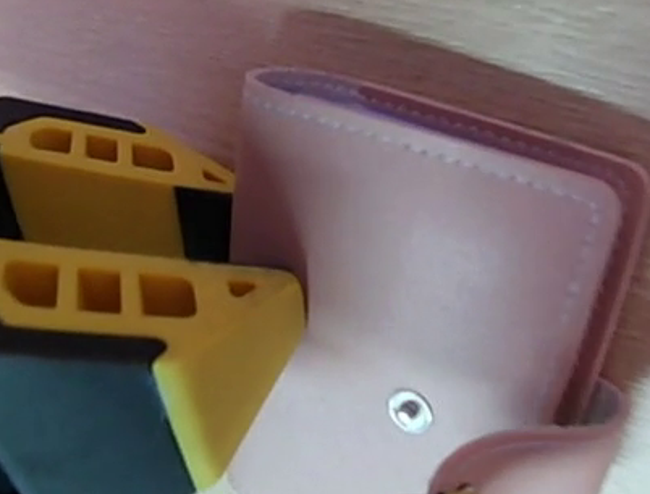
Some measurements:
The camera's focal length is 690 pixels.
Q1. From the camera, how far is the point at (372, 493)?
(A) 0.242 m
(B) 0.137 m
(C) 0.077 m
A1. B

Q2. Please verify whether the lens is less than 0.2 m from the point at (154, 267).
(A) Yes
(B) No
A2. A

Q3. Which would the camera see as farther away: the point at (338, 231) or the point at (168, 10)?
(A) the point at (338, 231)
(B) the point at (168, 10)
A3. B

